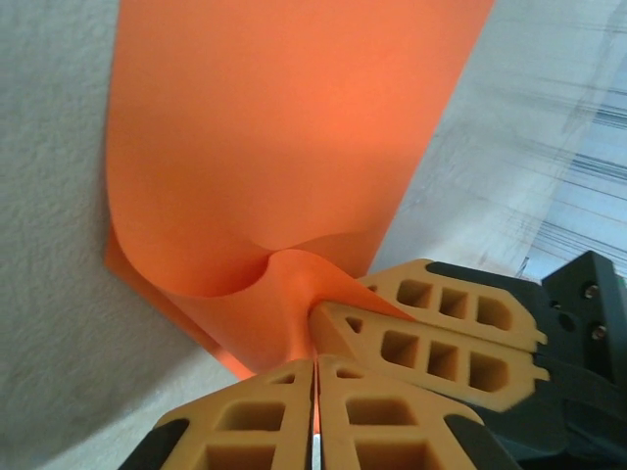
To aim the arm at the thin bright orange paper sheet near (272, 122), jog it one centimetre left and six centimetres up.
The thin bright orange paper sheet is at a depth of eight centimetres.
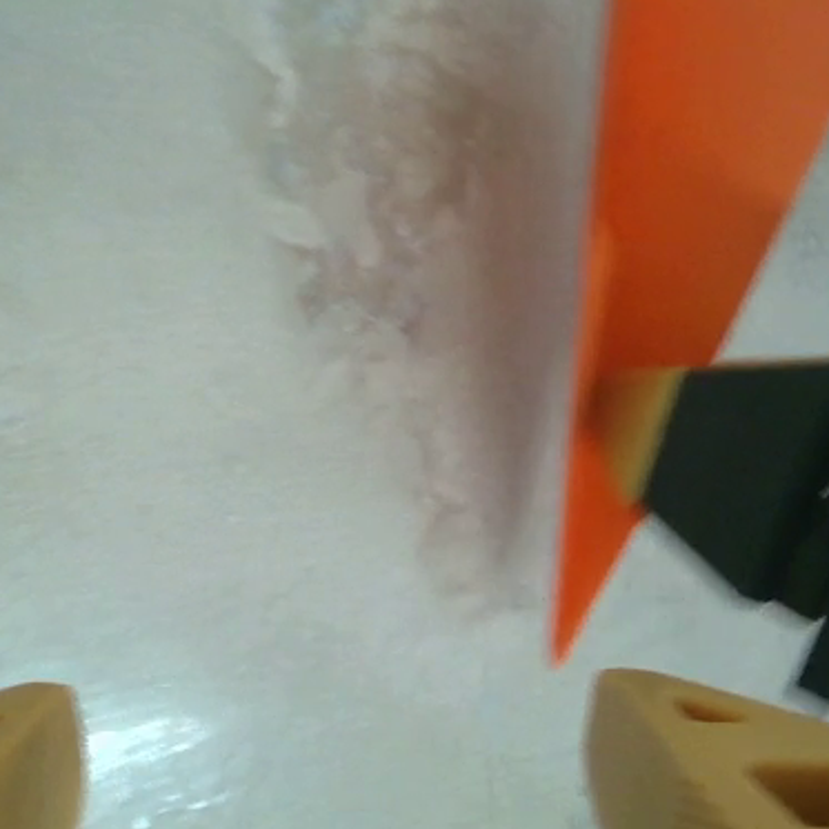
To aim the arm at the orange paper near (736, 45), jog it ten centimetres right and six centimetres up.
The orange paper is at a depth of twenty-two centimetres.
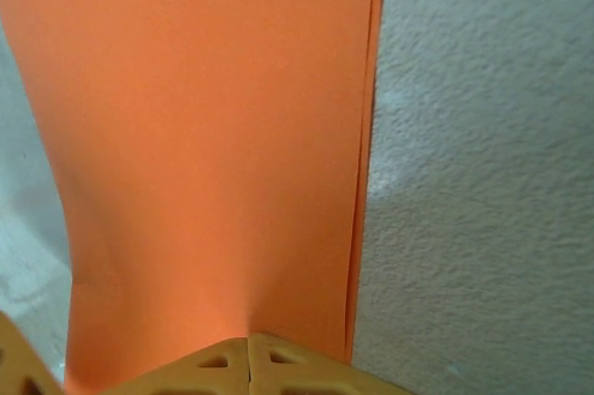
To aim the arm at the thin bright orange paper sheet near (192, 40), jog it one centimetre left and six centimetres up.
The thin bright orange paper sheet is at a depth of seven centimetres.
